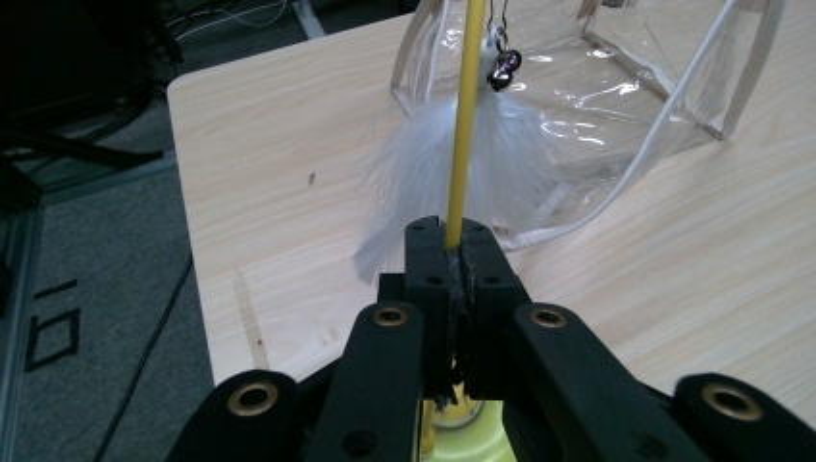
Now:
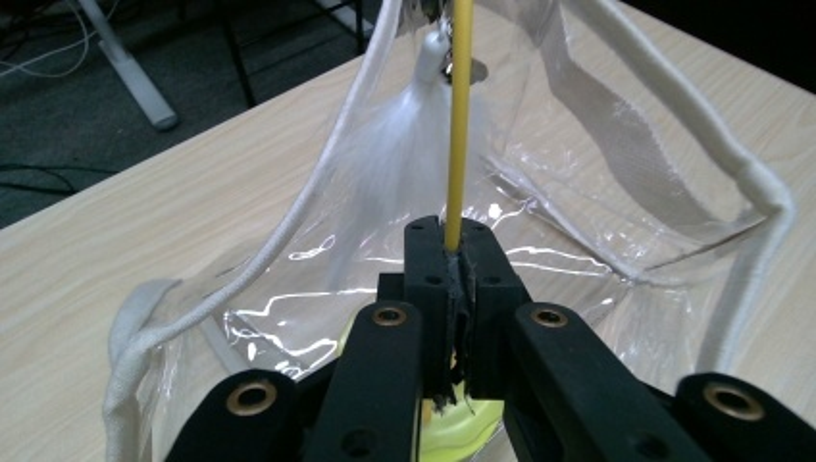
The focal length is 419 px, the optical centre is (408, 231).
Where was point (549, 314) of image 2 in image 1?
on the gripper
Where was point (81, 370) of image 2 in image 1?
[332, 113]
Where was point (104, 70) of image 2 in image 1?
[293, 25]
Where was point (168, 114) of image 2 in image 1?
hidden
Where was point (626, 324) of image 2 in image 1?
[705, 156]
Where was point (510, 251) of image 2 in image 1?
[623, 102]
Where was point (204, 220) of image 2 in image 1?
hidden
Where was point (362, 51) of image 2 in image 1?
hidden
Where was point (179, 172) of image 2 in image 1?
[394, 30]
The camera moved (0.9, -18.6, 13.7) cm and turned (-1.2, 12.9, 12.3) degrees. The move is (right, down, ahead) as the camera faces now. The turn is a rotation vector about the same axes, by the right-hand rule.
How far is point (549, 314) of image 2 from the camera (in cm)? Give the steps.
In image 1: it moves with the camera, so can't triangulate
Depth by eye ≈ 7.6 cm
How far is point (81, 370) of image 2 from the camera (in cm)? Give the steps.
In image 1: (332, 113)
Lens distortion: small
Corrected for the turn = (332, 113) rotated by (1.2, -12.9, -12.3) degrees = (201, 125)
Disparity in y = 125 − 370 = -245 px
Pixels from centre = 125 − 231 = -106 px
Depth = (focal length × move down − pixels from centre × move ahead) ÷ disparity = (419 × (-18.6) − (-106) × 13.7) ÷ (-245) = (-7793.4 − (-1452.2)) ÷ (-245) = -6341.2 ÷ (-245) = 25.9 cm
